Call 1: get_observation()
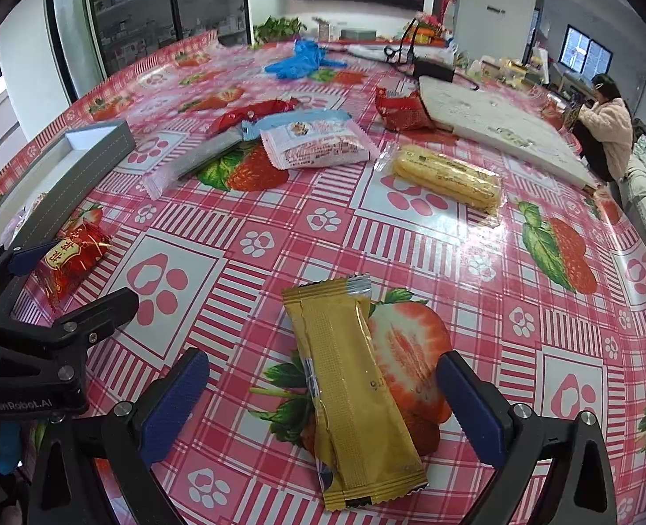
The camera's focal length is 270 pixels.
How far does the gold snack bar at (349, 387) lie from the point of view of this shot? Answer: It's 9.1 centimetres away.
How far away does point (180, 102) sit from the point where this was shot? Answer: I'd estimate 29.3 centimetres.
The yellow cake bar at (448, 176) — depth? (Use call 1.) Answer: Estimated at 16.1 centimetres.
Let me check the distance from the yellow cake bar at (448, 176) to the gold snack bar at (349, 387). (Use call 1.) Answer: Somewhere around 14.4 centimetres.
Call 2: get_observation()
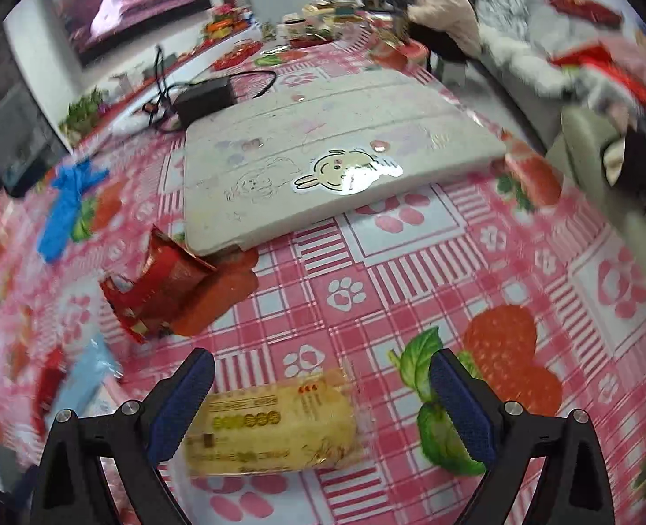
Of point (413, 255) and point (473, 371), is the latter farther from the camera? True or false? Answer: False
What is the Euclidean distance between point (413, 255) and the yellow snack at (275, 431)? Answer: Looks like 10.9 centimetres.
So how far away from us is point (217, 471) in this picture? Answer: That's 8.0 centimetres.
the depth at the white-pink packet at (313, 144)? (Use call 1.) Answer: Roughly 17.5 centimetres.
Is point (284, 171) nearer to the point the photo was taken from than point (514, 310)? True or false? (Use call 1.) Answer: False
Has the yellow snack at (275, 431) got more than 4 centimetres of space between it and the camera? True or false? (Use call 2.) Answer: True
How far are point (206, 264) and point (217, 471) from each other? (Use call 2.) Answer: Estimated: 10.7 centimetres.
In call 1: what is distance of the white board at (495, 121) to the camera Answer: Looks like 24.5 centimetres.
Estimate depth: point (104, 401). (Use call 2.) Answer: Roughly 9.4 centimetres from the viewpoint.
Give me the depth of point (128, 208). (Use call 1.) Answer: Its depth is about 16.8 centimetres.
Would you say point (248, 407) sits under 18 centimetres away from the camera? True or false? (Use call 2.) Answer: True
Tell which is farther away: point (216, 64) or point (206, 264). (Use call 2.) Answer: Point (216, 64) is the farther one.
